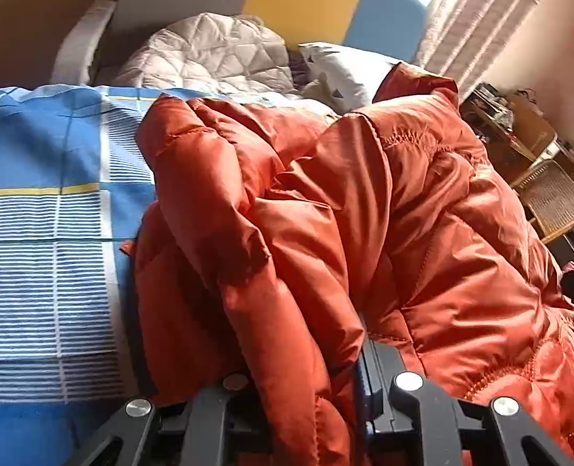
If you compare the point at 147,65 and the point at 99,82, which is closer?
the point at 147,65

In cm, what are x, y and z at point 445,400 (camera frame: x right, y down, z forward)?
(4.1, 4.5, 7.0)

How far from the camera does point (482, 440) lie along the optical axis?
0.193ft

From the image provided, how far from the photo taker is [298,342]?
0.294 ft

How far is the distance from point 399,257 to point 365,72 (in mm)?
743

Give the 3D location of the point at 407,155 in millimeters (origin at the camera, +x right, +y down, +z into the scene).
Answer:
(58, -38, 147)

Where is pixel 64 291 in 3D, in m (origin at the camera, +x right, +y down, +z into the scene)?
(-0.133, 0.033, 0.156)

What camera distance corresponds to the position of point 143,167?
24.8 centimetres

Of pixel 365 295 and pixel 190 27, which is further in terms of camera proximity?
pixel 190 27

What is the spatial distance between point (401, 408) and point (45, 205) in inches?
9.53

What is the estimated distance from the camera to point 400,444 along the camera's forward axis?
0.209ft

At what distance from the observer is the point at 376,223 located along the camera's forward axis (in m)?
0.13

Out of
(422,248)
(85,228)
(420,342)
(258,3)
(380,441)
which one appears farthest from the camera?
(258,3)

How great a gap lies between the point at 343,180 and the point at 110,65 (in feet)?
2.86

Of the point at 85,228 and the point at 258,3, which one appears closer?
the point at 85,228

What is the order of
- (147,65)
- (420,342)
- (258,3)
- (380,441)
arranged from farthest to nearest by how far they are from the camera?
(258,3) > (147,65) > (420,342) > (380,441)

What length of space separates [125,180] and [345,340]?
0.693ft

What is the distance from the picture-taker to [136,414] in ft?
0.22

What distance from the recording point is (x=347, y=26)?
36.07 inches

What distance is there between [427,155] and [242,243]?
0.12 metres

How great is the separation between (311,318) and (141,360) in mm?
112

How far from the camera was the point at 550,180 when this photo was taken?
1.14 meters

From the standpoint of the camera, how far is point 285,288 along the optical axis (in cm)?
9.8
